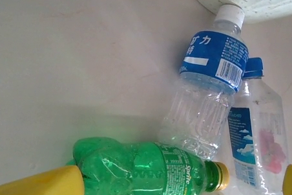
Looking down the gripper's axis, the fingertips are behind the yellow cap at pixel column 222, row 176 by 130 mm.
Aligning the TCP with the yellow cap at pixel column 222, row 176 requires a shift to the right.
